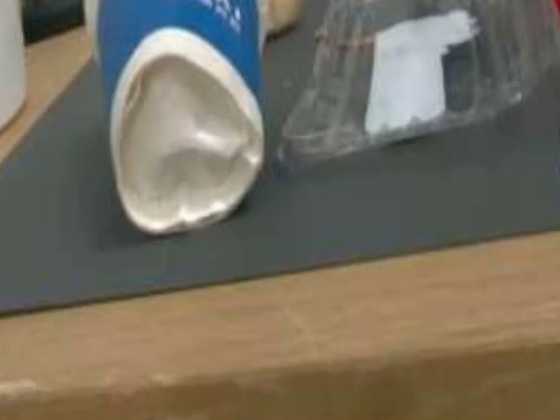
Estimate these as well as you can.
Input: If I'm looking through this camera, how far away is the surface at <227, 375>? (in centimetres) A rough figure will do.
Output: 21 centimetres
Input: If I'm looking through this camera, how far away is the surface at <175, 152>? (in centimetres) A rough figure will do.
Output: 26 centimetres
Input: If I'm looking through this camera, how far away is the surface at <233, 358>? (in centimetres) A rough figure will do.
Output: 21 centimetres
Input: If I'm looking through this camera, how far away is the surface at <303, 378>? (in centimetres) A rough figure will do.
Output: 20 centimetres
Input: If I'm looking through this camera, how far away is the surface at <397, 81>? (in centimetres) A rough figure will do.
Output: 34 centimetres
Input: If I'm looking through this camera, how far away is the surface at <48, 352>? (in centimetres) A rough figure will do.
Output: 23 centimetres
